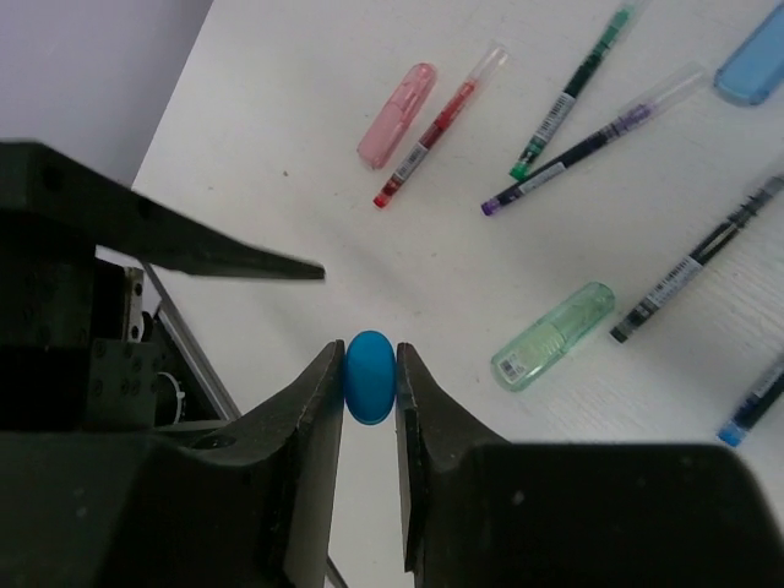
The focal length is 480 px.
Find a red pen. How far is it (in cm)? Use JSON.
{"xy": [496, 54], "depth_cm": 33.2}
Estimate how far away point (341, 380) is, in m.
0.111
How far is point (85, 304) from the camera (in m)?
0.174
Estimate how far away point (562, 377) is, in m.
0.293
